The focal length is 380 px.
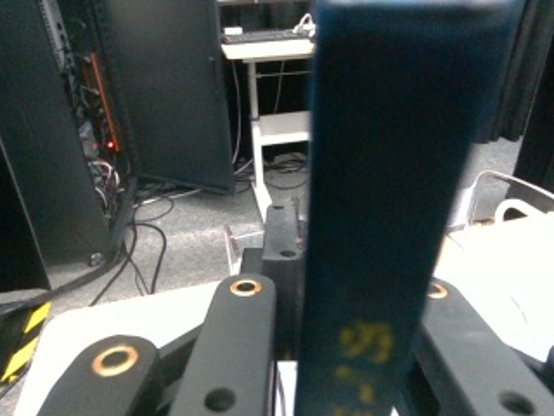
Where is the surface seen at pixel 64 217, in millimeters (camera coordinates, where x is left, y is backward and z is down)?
(782, -1388, 35)

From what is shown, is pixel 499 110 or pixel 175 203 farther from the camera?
pixel 499 110

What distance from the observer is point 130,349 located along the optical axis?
0.197ft

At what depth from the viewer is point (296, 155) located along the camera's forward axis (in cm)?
228.4

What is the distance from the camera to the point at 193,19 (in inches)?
54.53

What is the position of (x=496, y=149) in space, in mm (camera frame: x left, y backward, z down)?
(-1365, -2314, -361)

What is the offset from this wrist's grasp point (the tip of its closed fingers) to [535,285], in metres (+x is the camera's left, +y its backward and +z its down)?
(-0.273, -0.293, 0.077)

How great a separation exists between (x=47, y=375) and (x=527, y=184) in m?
0.458

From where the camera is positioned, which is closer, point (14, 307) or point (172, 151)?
point (14, 307)

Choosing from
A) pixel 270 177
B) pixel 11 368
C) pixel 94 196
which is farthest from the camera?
pixel 270 177

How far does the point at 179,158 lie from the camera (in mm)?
1772

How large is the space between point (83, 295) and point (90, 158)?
57.8 cm

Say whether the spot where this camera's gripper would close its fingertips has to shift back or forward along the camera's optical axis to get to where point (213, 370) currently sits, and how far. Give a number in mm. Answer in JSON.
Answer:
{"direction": "back", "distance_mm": 60}

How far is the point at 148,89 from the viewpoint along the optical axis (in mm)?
1662

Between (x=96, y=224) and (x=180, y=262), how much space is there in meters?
0.350

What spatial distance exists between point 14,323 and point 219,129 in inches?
39.34

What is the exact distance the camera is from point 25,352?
1.144 metres

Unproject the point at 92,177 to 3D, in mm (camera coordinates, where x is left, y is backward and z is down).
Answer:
(681, -1393, -112)

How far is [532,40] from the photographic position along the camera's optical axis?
2.135 meters

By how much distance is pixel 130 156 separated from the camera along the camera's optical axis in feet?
6.210

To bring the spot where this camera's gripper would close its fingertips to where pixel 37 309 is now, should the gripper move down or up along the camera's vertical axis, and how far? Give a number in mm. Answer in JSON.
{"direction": "down", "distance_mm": 342}

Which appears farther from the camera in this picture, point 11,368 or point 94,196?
point 94,196

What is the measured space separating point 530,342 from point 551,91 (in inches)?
49.92

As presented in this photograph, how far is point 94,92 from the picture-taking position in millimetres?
1674

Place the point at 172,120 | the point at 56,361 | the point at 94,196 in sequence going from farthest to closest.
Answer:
the point at 172,120
the point at 94,196
the point at 56,361

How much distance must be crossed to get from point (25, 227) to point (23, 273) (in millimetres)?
169

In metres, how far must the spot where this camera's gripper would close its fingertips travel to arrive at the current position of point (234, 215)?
1.679
